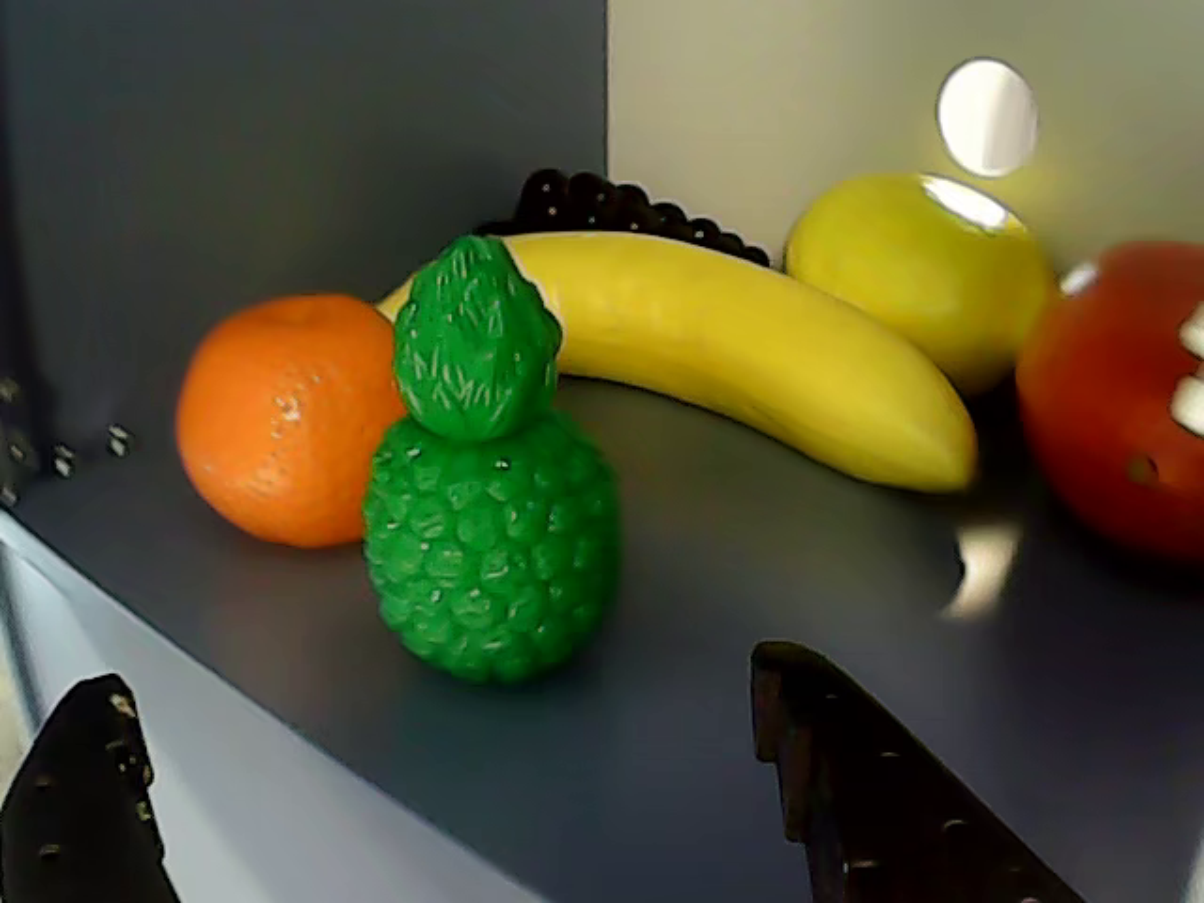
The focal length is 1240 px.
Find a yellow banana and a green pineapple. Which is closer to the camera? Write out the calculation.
Yellow banana: pixel (704, 328), depth ~ 28.0 cm
Green pineapple: pixel (491, 503), depth ~ 17.5 cm
Compare the depths: 17.5 < 28.0
Closer to the camera: green pineapple
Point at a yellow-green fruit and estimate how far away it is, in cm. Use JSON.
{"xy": [922, 253], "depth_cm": 29.2}
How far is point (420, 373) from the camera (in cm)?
17.1
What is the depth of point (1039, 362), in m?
0.24
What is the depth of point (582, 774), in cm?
17.6
